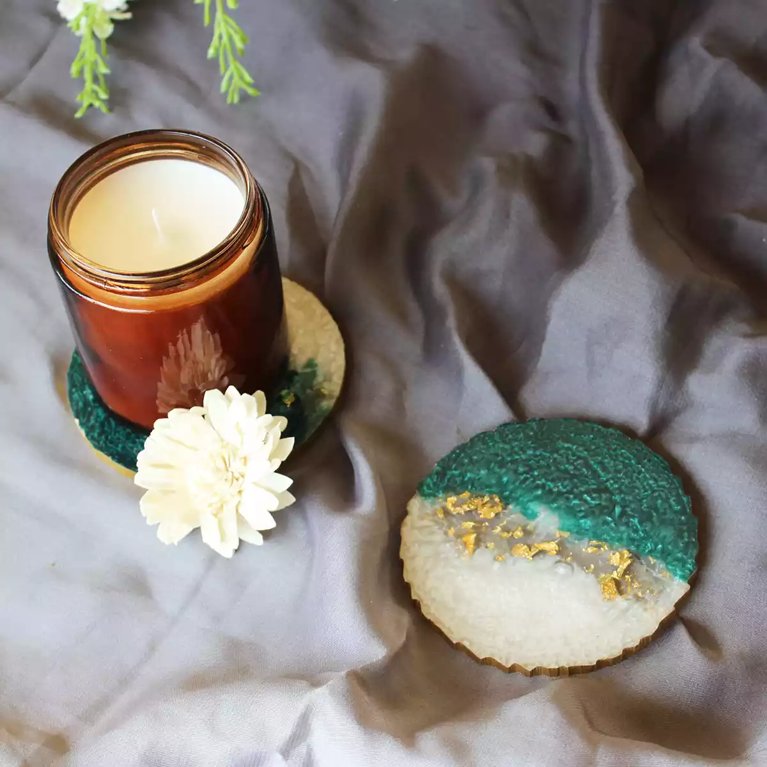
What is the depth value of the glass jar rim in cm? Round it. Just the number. 46
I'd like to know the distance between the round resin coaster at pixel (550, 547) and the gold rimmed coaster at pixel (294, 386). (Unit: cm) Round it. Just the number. 11
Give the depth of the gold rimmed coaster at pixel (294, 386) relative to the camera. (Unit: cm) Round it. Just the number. 48
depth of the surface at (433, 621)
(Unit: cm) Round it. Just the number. 44
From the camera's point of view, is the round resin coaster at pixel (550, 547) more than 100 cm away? no
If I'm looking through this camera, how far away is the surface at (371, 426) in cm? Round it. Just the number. 49
